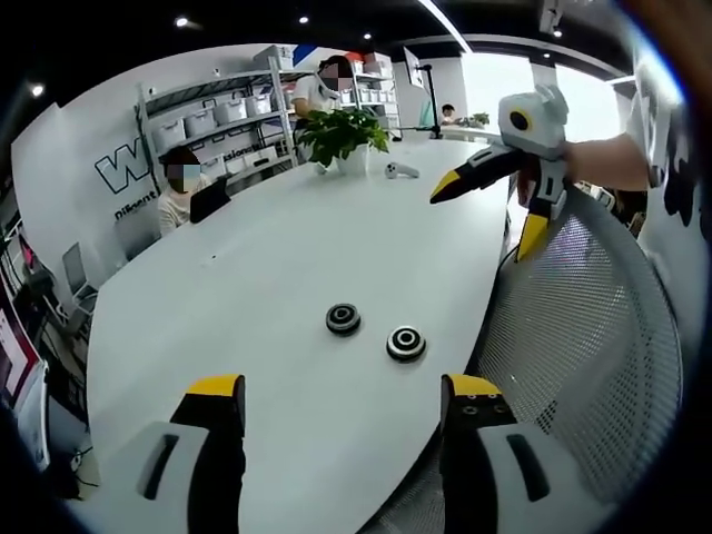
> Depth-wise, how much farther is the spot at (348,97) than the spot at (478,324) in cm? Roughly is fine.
248 cm
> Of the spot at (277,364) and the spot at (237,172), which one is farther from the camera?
the spot at (237,172)
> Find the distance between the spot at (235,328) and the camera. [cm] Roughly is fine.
33 cm
